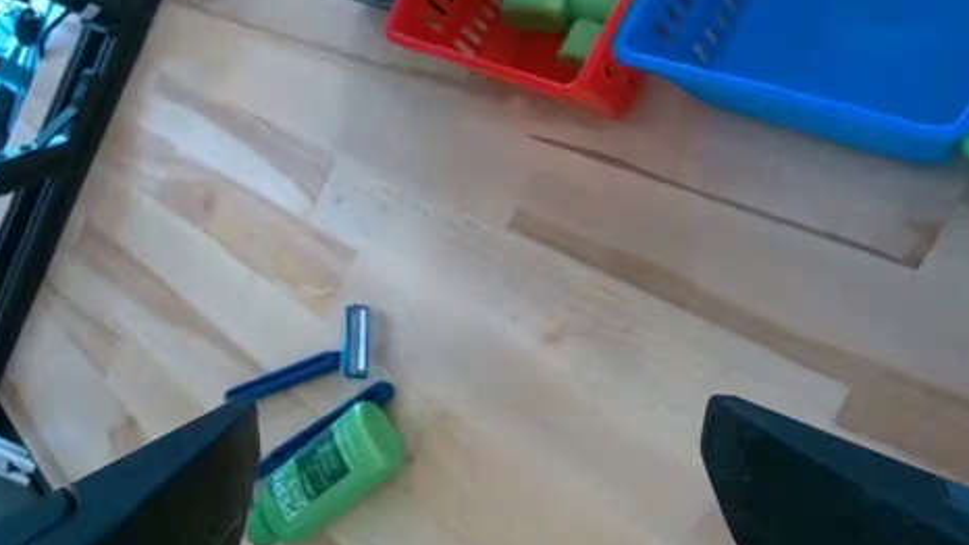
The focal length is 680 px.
[request] distance camera the blue handle at (379, 394)
I need it in centimeters.
[reply] 33.6
[request] How far across, left or right, is the blue basket at (859, 44) from the jaws? I need it in centimeters.
[reply] right: 14.3
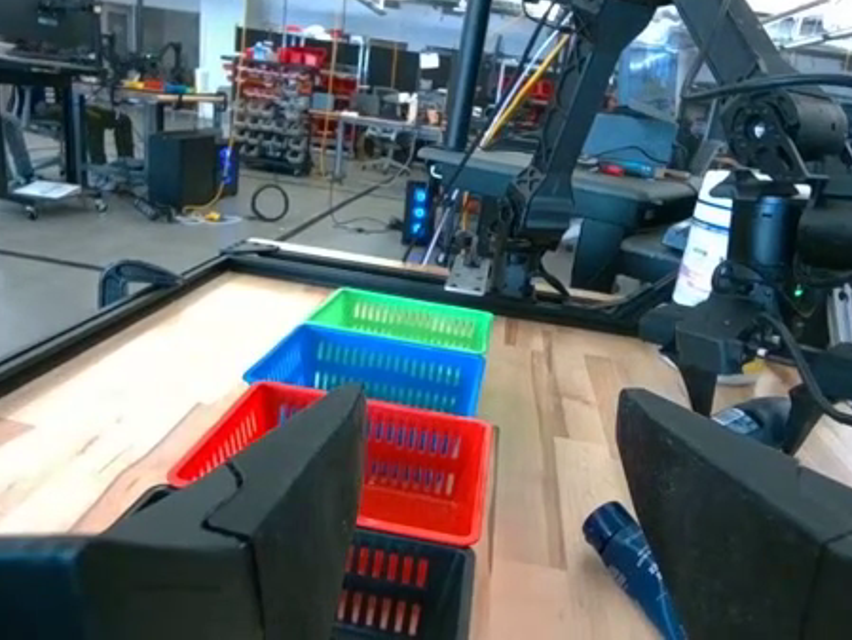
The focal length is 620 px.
[request] distance camera the red basket at (426, 447)
I need it in centimeters.
[reply] 36.7
[request] How far across, left or right, is the dark blue tube from the jaws? I need it in centimeters.
[reply] right: 8.5
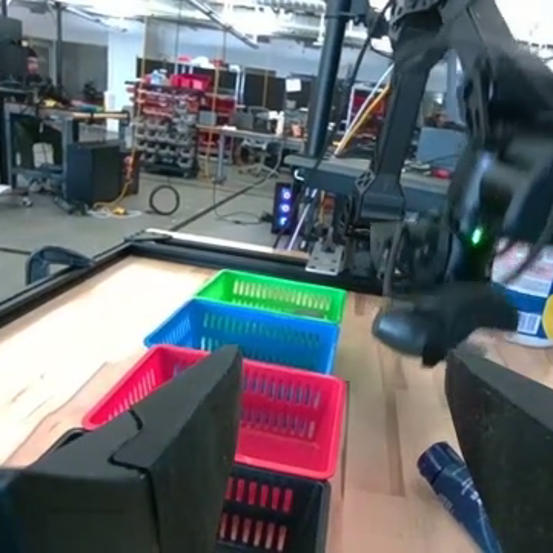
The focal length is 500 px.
[request] distance camera the blue basket at (277, 338)
I need it in centimeters.
[reply] 42.6
[request] How far across, left or right, is the red basket at (291, 398) from the jaws? I need it in centimeters.
[reply] left: 1.8
